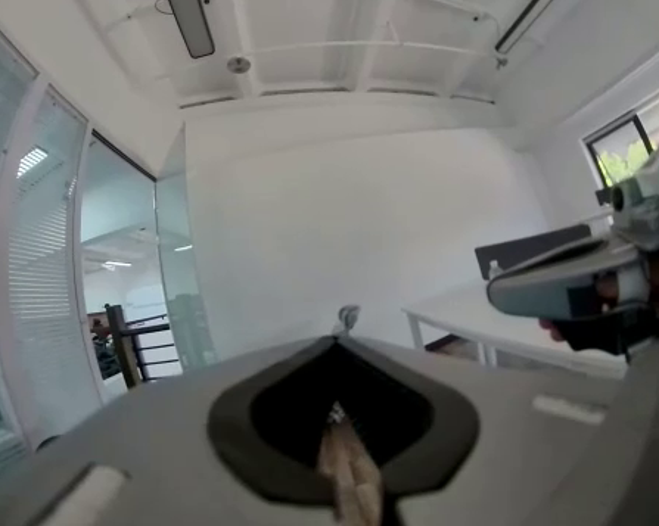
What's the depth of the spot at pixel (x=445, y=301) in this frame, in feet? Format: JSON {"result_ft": 4.1}
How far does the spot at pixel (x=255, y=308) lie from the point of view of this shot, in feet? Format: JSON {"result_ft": 6.0}
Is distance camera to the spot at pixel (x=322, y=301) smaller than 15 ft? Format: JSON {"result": true}
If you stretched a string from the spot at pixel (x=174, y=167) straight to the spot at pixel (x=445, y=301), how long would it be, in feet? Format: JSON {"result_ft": 6.2}
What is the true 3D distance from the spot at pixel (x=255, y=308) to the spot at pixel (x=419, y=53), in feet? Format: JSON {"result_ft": 10.9}
